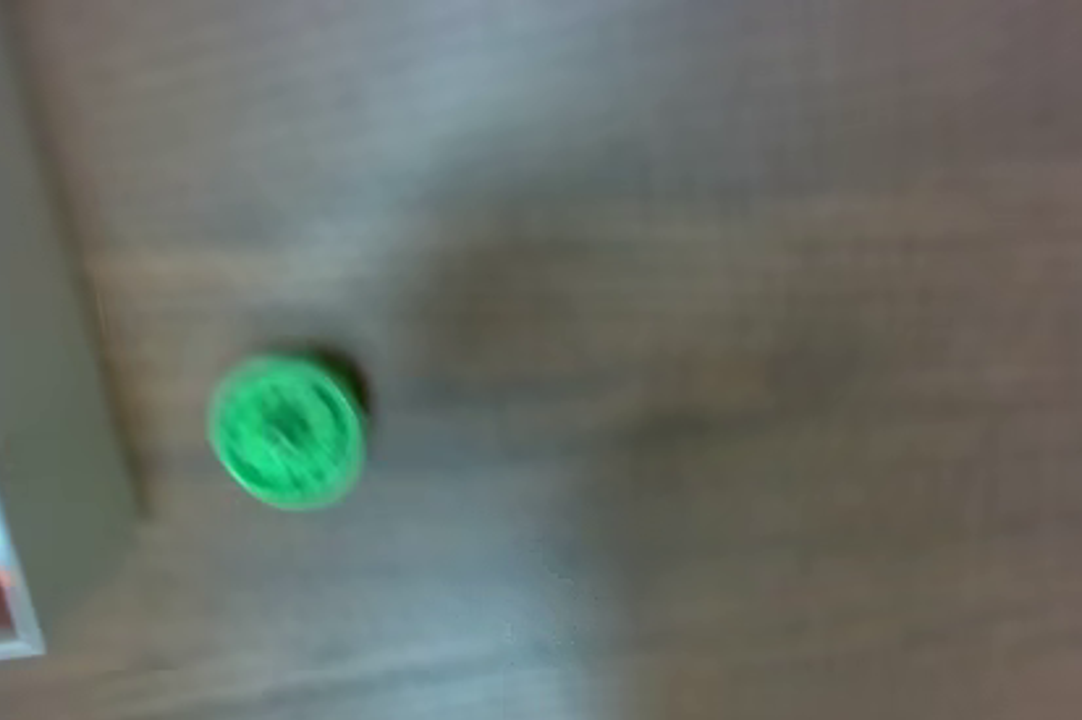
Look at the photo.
breadth of the small green toy: 5.3 cm
